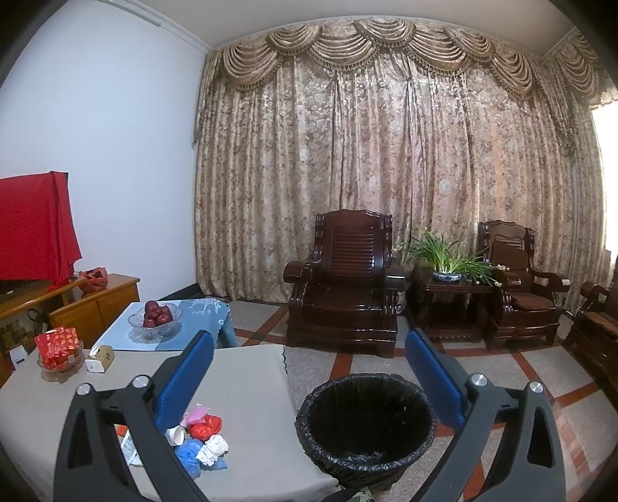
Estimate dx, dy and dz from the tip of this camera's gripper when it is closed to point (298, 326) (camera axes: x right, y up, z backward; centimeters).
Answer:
(-8.2, -42.4, -156.9)

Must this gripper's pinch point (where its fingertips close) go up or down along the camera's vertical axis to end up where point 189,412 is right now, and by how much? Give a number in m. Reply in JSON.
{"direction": "down", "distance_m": 0.370}

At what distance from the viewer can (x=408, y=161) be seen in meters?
2.031

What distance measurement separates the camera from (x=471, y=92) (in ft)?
5.407

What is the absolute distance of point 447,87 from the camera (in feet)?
5.595

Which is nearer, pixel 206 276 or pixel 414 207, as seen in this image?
pixel 414 207

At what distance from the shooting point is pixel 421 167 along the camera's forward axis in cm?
195.7

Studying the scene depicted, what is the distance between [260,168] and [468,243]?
2316mm

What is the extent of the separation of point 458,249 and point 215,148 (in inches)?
115.36

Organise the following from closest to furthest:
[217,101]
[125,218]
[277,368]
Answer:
[277,368] < [125,218] < [217,101]

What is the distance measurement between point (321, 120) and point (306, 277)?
5.374ft

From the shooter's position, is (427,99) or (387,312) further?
(427,99)

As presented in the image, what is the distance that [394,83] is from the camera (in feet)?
6.177

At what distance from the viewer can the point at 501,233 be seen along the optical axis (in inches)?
70.14

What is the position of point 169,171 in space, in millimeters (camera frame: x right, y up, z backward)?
(-1574, 1030, -2200)

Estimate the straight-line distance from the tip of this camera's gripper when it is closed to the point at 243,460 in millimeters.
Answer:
485

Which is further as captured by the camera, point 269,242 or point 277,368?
point 269,242

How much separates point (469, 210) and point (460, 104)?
3.869ft

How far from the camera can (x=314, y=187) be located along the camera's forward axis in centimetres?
229.3

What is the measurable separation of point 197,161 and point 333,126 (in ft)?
5.694

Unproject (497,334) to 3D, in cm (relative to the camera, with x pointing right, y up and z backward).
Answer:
(144.6, -55.1, -134.4)

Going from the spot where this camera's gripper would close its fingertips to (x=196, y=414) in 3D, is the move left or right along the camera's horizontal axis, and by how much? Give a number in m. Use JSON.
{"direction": "left", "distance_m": 0.274}

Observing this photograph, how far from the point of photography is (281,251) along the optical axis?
100.58 inches

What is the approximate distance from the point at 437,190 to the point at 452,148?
491 mm

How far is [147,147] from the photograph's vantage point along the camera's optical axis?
5.931ft

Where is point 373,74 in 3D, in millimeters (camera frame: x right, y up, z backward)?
(690, 2042, -1899)

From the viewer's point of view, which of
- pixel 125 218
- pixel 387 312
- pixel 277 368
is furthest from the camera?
pixel 125 218
